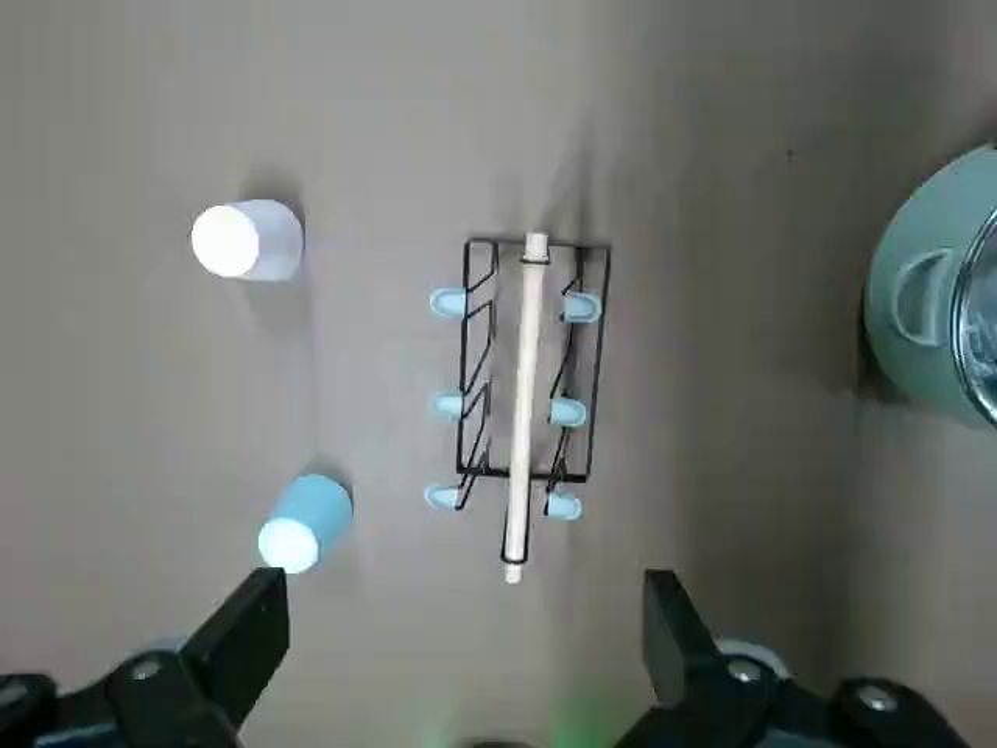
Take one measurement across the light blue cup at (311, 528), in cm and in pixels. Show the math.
Physical span ≈ 6.3 cm
Endpoints: (275, 508), (333, 541)
Apparent span = √((333 − 275)² + (541 − 508)²) = 67 px
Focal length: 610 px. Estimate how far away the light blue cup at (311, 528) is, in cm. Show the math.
Depth = focal length × physical span / apparent span = 610 × 6.3 / 67 = 57.4 cm
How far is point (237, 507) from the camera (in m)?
0.631
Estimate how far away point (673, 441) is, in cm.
59.2
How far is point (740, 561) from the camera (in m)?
0.618
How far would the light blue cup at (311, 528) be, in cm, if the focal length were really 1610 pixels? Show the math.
Depth = focal length × physical span / apparent span = 1610 × 6.3 / 67 = 151.4 cm
